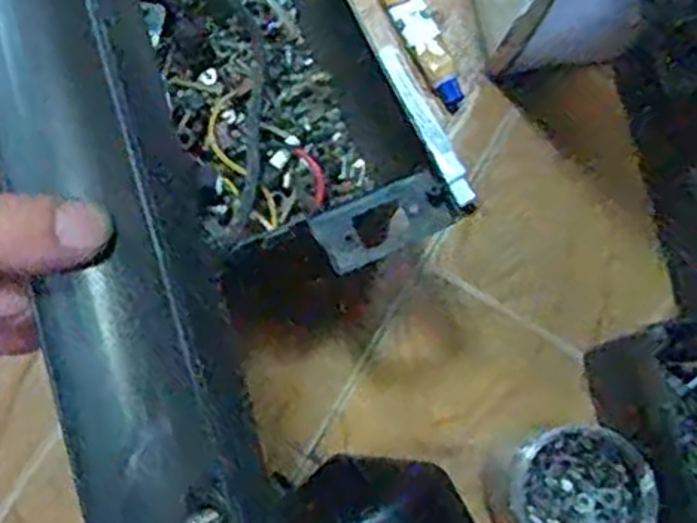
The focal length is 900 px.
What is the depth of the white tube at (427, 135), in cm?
63.3
